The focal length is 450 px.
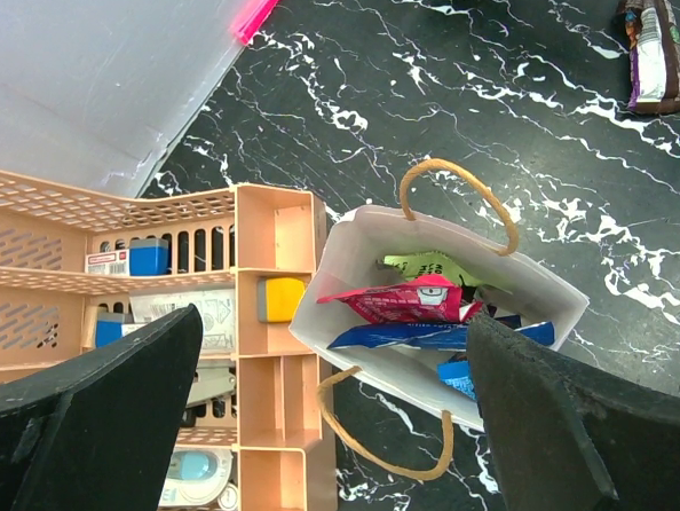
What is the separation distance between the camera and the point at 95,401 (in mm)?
85

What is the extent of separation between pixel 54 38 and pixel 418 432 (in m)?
0.514

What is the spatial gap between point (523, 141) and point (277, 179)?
0.267 m

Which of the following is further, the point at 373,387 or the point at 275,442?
the point at 373,387

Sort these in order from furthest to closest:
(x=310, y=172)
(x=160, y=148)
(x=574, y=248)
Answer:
1. (x=160, y=148)
2. (x=310, y=172)
3. (x=574, y=248)

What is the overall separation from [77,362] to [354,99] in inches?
18.40

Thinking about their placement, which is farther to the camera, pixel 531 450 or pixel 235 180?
pixel 235 180

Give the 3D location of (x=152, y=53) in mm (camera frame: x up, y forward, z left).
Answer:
(227, 504, 210)

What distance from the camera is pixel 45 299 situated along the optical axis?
49.9 centimetres

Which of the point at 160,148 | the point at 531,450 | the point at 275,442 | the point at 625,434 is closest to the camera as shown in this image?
the point at 625,434

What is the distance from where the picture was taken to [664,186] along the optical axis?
1.340 ft

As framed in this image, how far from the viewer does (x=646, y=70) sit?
40.3 cm

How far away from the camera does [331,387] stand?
1.516ft

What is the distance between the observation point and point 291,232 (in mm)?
503

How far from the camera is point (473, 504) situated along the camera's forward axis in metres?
0.411

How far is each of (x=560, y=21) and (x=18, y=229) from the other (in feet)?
2.003

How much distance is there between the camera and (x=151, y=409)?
11.0cm

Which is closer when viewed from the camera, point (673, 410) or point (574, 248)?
point (673, 410)

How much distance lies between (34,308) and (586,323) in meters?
0.568

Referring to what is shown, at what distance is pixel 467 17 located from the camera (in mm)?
488

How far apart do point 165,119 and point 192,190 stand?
10.0cm

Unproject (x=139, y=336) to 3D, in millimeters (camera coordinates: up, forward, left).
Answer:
(-21, 113, 51)

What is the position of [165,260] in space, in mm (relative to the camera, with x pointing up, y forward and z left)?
(-6, 534, 209)
